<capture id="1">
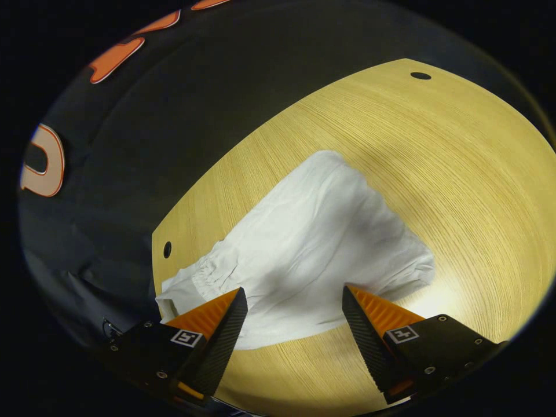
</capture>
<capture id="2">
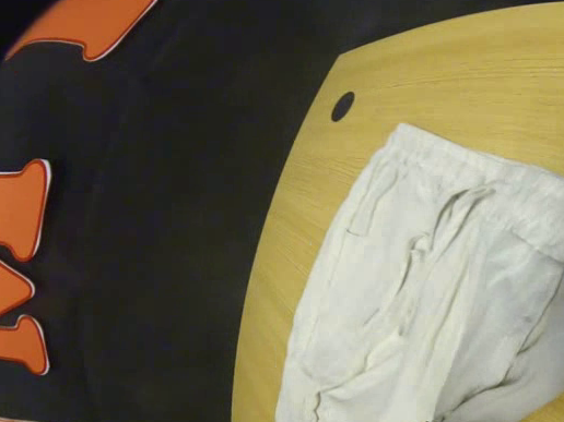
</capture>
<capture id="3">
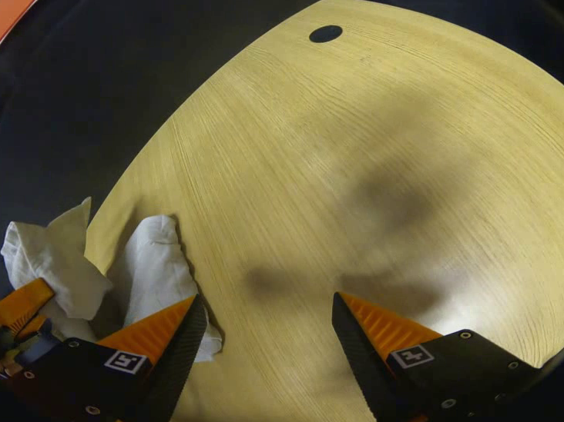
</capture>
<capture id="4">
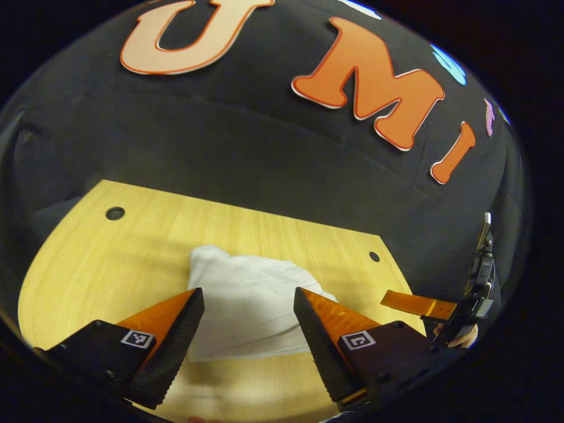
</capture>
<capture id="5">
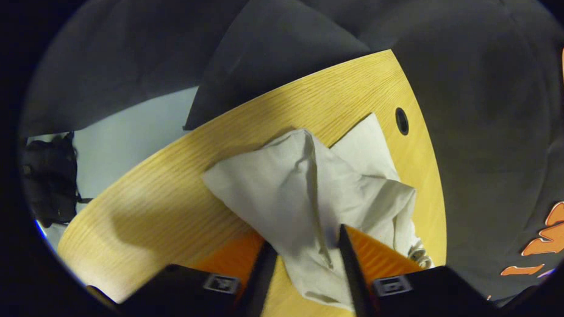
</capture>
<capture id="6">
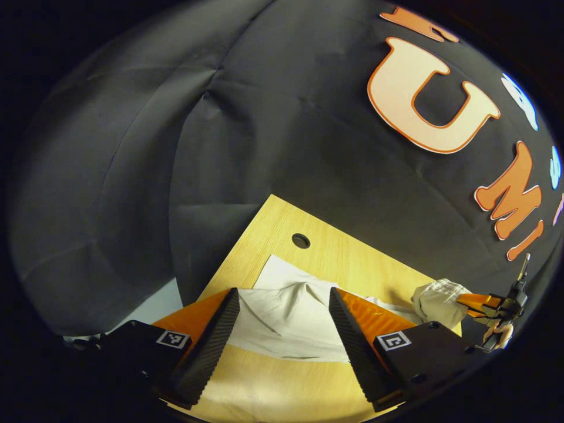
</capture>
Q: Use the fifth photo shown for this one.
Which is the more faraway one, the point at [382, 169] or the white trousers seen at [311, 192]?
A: Of the pair the point at [382, 169] and the white trousers seen at [311, 192], the one farther out is the point at [382, 169].
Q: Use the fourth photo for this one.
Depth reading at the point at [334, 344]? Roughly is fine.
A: The camera is separated from the point at [334, 344] by 3 inches.
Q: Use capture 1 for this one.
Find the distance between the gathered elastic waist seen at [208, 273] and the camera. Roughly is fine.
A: From where the picture was taken, the gathered elastic waist seen at [208, 273] is about 10 inches away.
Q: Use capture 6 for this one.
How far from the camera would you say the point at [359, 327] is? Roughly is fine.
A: The z-distance from the camera to the point at [359, 327] is 3 inches.
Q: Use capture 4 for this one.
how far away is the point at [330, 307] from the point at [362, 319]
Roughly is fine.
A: A straight line from the point at [362, 319] to the point at [330, 307] would be 1 inch long.
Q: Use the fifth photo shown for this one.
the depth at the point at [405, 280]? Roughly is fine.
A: The camera is separated from the point at [405, 280] by 2 inches.
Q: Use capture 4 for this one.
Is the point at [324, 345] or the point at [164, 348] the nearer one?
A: Depth-wise, of the point at [324, 345] and the point at [164, 348], the nearer is the point at [164, 348].
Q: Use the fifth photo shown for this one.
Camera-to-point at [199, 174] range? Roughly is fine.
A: Relative to the camera, the point at [199, 174] sits at a depth of 5 inches.
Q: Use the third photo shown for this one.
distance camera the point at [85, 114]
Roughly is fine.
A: The point at [85, 114] sits 14 inches from the camera.
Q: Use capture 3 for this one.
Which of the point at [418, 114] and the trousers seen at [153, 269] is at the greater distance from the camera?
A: Ranking the point at [418, 114] and the trousers seen at [153, 269] by depth, the farther comes out as the trousers seen at [153, 269].
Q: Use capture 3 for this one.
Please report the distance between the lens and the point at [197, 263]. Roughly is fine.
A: In camera coordinates, the point at [197, 263] has a depth of 12 inches.
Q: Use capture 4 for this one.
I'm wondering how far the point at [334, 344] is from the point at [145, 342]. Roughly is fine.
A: The straight-line distance between the point at [145, 342] and the point at [334, 344] is 4 inches.
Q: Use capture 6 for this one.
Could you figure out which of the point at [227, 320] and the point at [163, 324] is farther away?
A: Ranking the point at [227, 320] and the point at [163, 324] by depth, the farther comes out as the point at [227, 320].
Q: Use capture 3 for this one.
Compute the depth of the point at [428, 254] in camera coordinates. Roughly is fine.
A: From the lens, the point at [428, 254] is about 7 inches away.
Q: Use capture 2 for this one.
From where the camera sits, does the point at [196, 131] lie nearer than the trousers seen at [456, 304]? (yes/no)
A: No
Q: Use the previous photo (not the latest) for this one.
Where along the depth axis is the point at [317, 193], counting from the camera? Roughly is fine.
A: The range from the camera to the point at [317, 193] is 5 inches.
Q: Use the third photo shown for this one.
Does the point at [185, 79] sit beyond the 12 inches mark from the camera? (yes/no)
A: Yes
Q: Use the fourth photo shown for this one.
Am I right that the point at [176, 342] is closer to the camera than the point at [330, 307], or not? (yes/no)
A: Yes
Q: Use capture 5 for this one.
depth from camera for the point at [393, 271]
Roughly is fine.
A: The point at [393, 271] sits 3 inches from the camera.
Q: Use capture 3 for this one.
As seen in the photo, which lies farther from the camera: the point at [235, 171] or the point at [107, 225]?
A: When the point at [235, 171] and the point at [107, 225] are compared by camera distance, the farther is the point at [107, 225].
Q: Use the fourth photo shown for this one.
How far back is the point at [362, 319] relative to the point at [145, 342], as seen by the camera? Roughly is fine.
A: How much farther the point at [362, 319] is than the point at [145, 342] from the camera: 2 inches.
